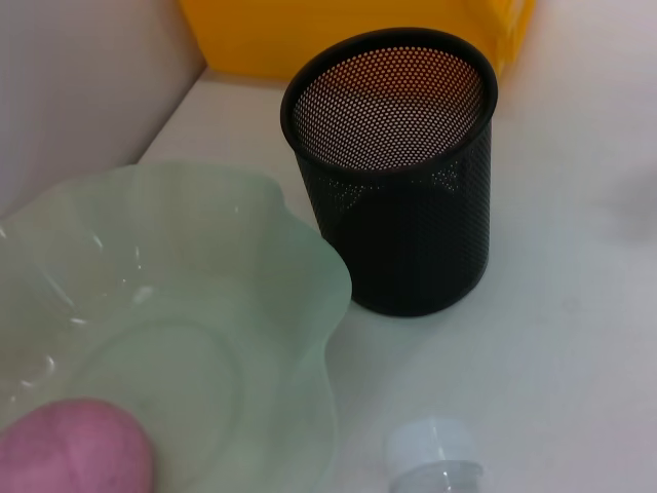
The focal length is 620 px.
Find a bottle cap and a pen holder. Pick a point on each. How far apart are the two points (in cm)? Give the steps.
Bottle cap: pixel (437, 453), depth ≈ 25.8 cm
Pen holder: pixel (394, 175), depth ≈ 21.9 cm
Gap in the image plane ≈ 11.2 cm
Depth gap = 25.8 - 21.9 = 3.9 cm
Total distance = sqrt(gap in the image plane^2 + depth gap^2) = sqrt(11.2^2 + 3.9^2) = 11.9 cm
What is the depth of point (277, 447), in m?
0.274
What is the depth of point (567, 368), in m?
0.269
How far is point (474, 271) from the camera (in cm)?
29.2
